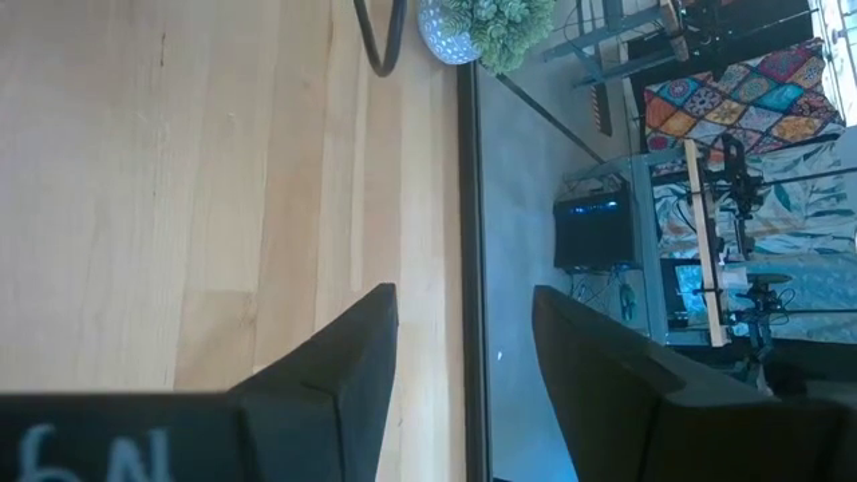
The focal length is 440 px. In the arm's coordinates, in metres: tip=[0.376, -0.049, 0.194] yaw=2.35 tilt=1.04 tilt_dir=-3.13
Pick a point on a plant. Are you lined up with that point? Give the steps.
Plant: at (506, 26)
Where the gripper would land if it went straight down: (156, 345)
Offset right in the image ≈ 0.217 m
Offset up in the image ≈ 0.312 m
Image right, in the arm's axes = (cos(yaw), sin(yaw)) = (cos(2.35), sin(2.35)) = (-0.703, 0.711)
Image up, in the arm's axes = (-sin(yaw), cos(yaw)) = (-0.711, -0.703)
Move = offset right × image right + offset up × image up = 0.217 × (-0.703, 0.711) + 0.312 × (-0.711, -0.703) = (-0.374, -0.065) m
Target = tip + move = (0.376, -0.049) + (-0.374, -0.065) = (0.002, -0.114) m
Distance to move = √((-0.374)² + (-0.065)²) = 0.380 m
Lined up (within 0.02 m)? 0.380 ≥ 0.02, so no
